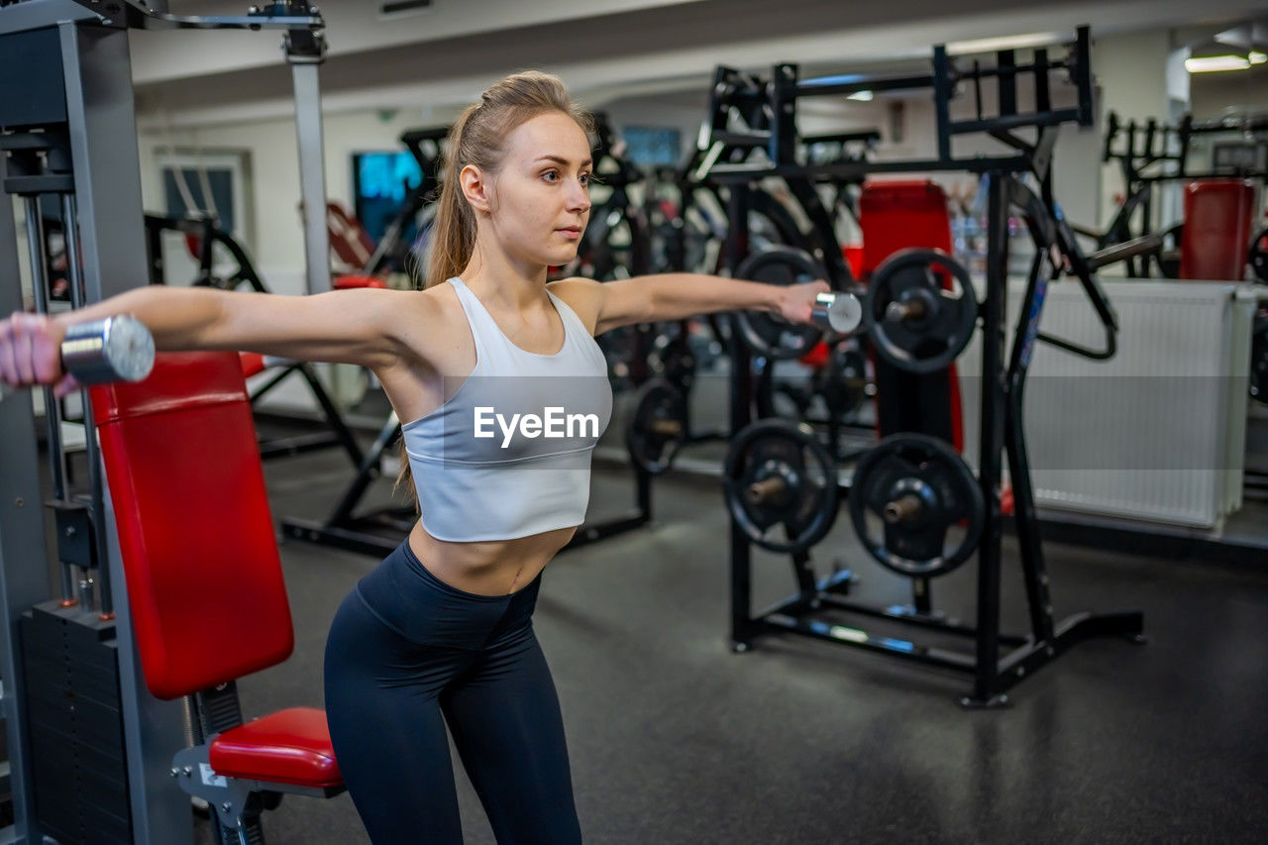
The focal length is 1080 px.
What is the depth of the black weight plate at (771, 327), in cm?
314.1
